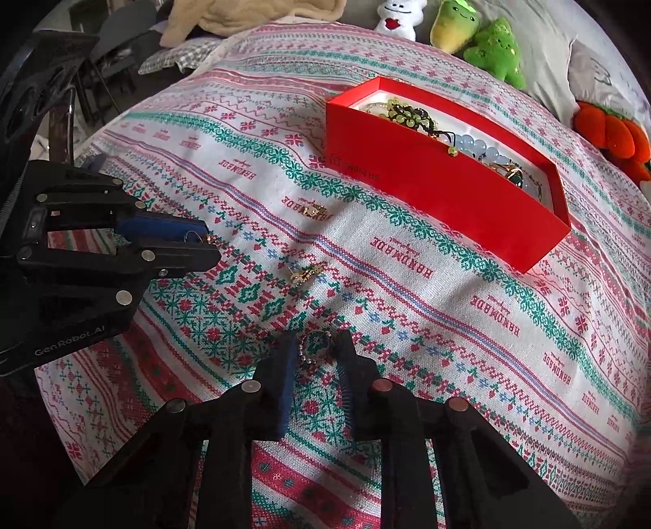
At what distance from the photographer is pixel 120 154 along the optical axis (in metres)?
0.21

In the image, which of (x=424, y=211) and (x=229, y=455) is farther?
(x=424, y=211)

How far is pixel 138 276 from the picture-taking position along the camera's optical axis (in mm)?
87

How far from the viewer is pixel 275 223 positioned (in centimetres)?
15.9

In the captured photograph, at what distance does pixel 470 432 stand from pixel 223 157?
23.4 cm

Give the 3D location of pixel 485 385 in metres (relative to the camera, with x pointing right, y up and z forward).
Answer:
(0.093, -0.062, 0.107)

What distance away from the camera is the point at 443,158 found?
125mm

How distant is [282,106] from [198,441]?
0.26m

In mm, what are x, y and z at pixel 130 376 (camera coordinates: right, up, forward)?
(-106, -57, 102)

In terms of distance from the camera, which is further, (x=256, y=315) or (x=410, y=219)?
(x=410, y=219)

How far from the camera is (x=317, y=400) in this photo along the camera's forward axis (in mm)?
104

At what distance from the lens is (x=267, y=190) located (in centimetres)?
16.7

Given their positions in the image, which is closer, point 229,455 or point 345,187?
point 229,455

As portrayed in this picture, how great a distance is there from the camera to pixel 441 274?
0.14 m

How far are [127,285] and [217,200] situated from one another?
0.327 ft

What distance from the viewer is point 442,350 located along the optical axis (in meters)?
0.12

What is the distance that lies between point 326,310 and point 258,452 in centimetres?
8.0
